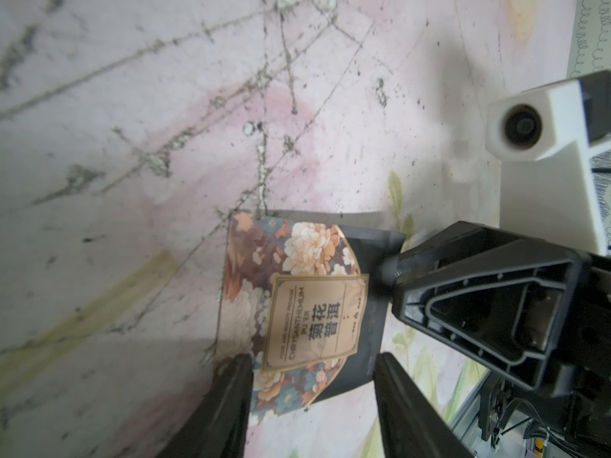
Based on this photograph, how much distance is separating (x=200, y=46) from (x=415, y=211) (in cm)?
14.4

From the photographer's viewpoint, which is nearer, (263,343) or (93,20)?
(93,20)

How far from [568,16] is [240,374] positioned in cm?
68.0

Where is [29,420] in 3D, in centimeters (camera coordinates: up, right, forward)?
(-4.3, -6.6, 6.5)

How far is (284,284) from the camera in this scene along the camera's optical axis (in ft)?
0.337

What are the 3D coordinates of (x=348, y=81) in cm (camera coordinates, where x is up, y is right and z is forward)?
(6.3, 2.0, 11.5)

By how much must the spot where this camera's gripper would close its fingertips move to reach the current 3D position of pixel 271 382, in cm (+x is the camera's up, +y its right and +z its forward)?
(-0.9, -1.7, 0.9)

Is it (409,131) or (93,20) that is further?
(409,131)

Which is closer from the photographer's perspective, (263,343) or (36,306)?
(36,306)

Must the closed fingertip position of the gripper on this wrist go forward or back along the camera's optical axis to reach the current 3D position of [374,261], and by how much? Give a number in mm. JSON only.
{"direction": "forward", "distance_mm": 35}

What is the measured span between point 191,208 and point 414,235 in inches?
5.56

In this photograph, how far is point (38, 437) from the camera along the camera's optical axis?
0.066 metres

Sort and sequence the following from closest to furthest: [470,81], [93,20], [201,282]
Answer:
[93,20] < [201,282] < [470,81]

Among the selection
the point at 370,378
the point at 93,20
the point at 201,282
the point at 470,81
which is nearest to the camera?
the point at 93,20

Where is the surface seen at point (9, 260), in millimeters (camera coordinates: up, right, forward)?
(-7, -65, 59)

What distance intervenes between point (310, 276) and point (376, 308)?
0.159 ft

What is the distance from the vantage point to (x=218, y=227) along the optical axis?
0.087 meters

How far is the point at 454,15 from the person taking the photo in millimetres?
169

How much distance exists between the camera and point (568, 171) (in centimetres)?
12.4

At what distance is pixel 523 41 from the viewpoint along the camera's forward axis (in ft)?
0.885

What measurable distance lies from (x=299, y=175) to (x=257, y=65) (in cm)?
3.9

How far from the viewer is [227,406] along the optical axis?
7.2 cm

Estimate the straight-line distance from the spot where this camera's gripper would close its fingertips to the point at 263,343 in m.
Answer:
0.021

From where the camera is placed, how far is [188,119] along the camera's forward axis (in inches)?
3.04

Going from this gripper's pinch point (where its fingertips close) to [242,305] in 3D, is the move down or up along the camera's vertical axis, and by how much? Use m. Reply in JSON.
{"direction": "up", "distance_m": 0.022}

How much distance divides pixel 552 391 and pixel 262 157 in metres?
0.163

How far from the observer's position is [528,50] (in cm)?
28.7
